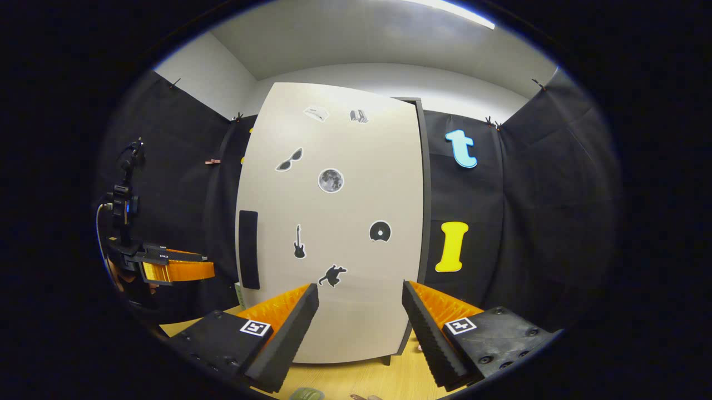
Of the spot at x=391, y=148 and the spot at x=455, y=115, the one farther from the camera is the spot at x=455, y=115.
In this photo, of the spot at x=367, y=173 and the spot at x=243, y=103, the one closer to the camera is the spot at x=367, y=173.
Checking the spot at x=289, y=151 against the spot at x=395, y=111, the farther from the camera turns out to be the spot at x=395, y=111.
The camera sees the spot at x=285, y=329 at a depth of 7 cm.
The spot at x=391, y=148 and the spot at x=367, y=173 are 8 cm apart.
